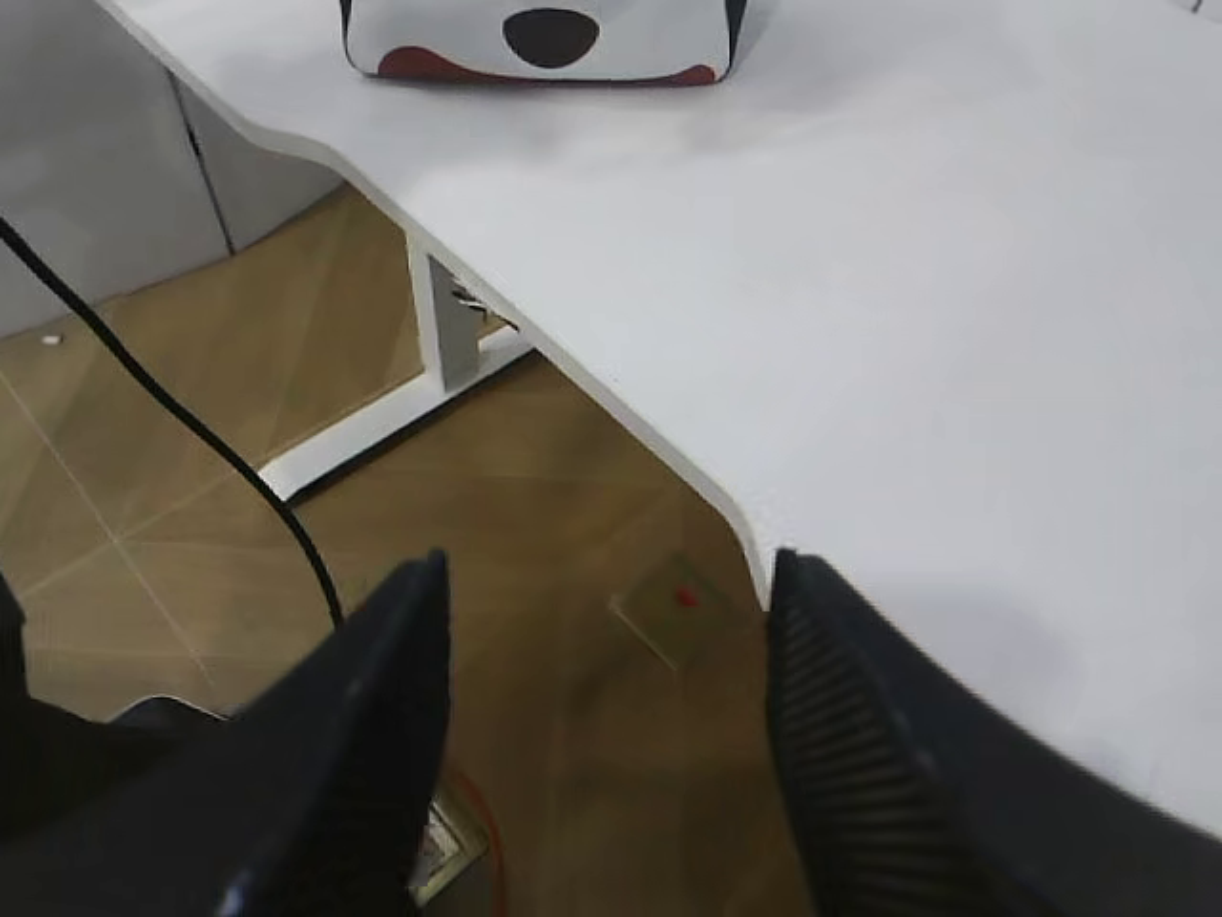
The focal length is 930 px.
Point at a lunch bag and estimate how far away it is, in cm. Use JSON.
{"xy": [545, 39], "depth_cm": 53.3}
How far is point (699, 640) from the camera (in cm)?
116.9
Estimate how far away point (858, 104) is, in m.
0.59
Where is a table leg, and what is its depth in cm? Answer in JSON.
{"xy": [443, 325], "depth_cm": 123.8}
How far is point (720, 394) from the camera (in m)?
0.44
